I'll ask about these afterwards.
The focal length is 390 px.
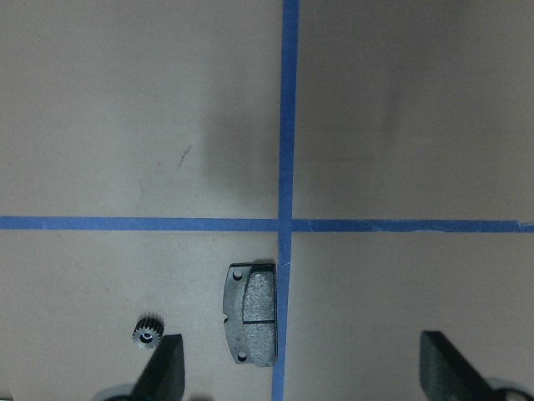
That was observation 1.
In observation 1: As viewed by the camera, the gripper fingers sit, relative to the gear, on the right.
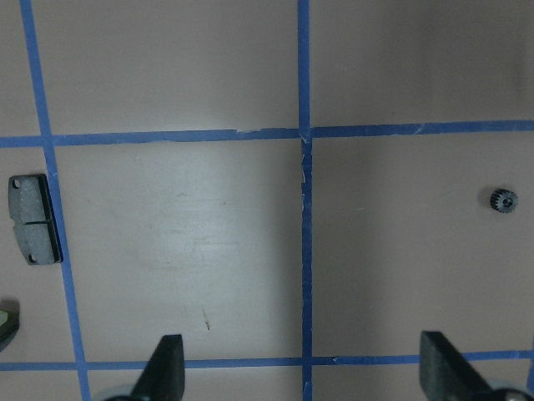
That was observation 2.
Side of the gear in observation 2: right.
